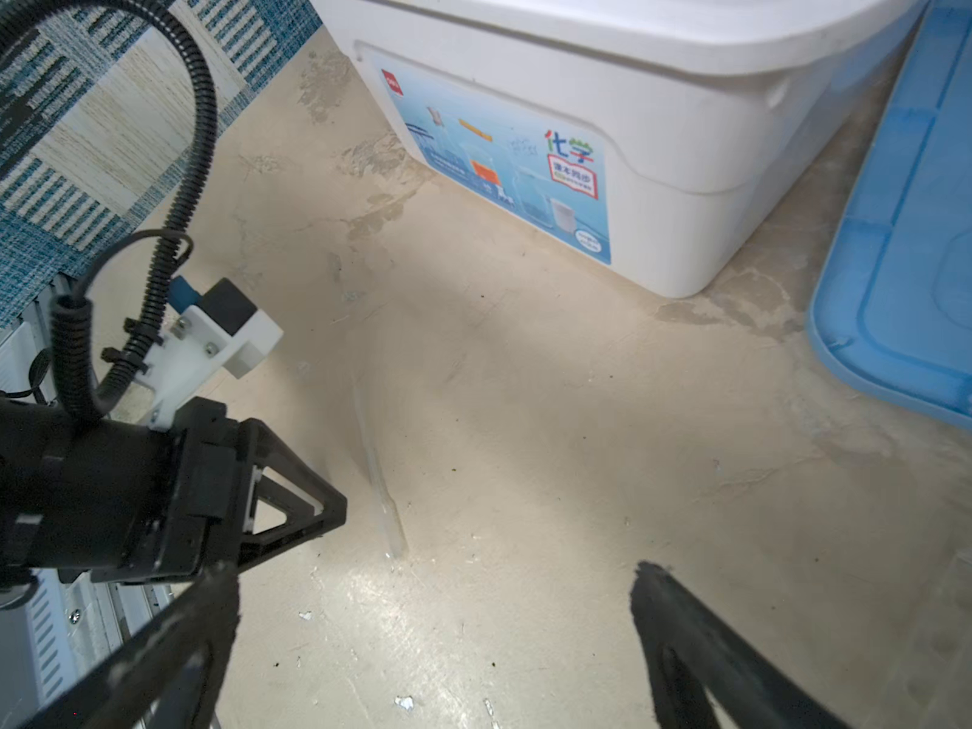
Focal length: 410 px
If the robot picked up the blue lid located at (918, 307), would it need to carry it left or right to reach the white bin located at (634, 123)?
left
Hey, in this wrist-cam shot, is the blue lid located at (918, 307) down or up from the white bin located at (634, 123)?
down
